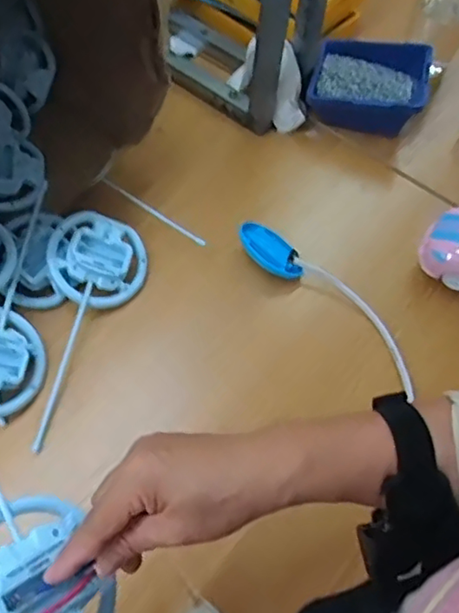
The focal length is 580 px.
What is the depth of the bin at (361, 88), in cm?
73.4
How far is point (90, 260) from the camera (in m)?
0.611
